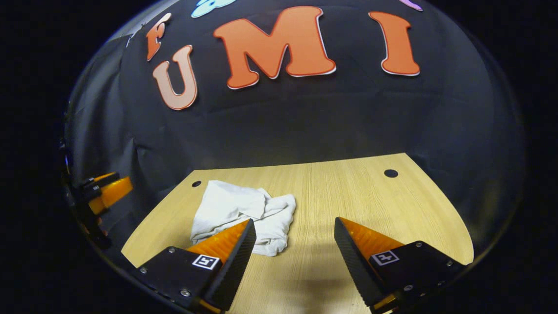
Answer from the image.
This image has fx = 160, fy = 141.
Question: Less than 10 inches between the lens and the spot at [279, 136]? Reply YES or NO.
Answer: NO

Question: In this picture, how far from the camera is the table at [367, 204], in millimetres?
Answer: about 356 millimetres

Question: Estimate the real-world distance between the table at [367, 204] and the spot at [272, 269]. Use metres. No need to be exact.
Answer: about 0.30 metres

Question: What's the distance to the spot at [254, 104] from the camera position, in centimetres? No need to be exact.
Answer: about 49 centimetres

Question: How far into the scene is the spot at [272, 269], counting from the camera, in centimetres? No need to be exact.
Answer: about 25 centimetres

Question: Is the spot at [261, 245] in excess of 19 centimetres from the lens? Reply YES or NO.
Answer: YES

